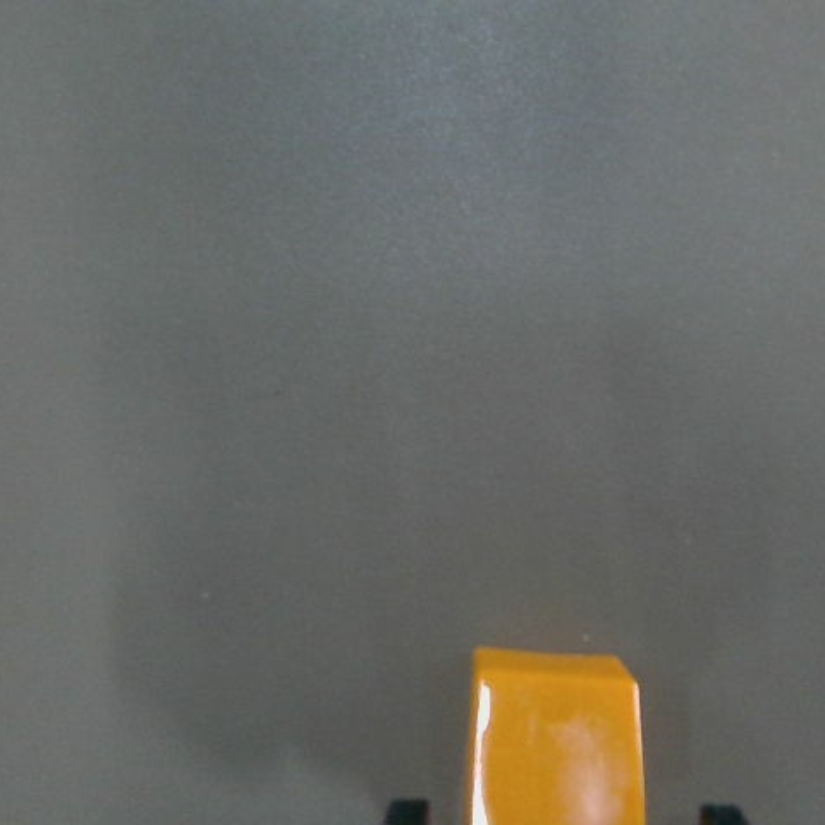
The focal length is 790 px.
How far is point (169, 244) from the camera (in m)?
0.172
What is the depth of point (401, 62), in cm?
17.6
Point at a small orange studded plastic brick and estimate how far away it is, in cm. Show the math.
Position in the image: (556, 748)
Edges: (473, 736), (640, 736)
Size in the image = 640 − 473 = 167 px
True size ≈ 3.1 cm
Depth = focal length × true size ÷ size in the image = 790 × 3.1 ÷ 167 = 14.7 cm
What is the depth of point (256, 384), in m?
0.171
